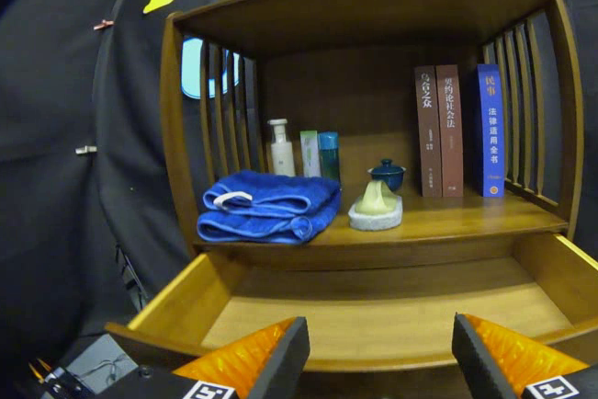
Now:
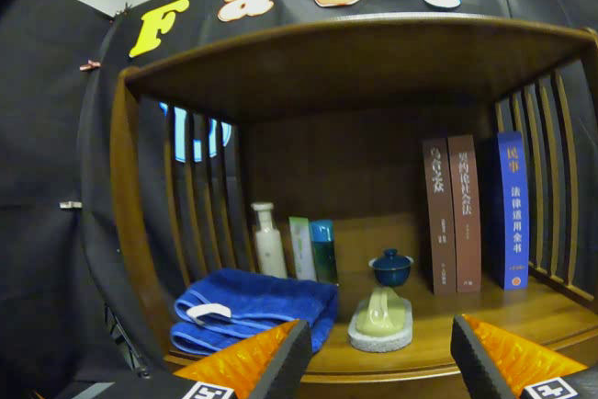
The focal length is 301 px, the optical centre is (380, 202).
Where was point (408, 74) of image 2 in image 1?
[404, 16]
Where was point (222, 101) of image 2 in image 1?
[244, 40]
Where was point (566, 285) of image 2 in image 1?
[536, 195]
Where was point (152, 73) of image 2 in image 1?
[193, 15]
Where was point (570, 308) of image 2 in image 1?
[539, 212]
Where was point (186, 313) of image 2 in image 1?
[213, 201]
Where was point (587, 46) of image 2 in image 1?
[549, 1]
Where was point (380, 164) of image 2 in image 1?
[380, 91]
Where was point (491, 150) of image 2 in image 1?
[474, 78]
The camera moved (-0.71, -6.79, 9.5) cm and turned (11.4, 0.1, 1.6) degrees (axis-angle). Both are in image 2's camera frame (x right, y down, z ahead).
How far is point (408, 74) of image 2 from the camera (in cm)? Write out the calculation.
Same point in image 1: (404, 16)
Lens distortion: too large to triangulate
Estimated depth ≈ 38.0 cm
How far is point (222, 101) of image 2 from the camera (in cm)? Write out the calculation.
Same point in image 1: (244, 40)
Lens distortion: too large to triangulate
Estimated depth ≈ 39.1 cm
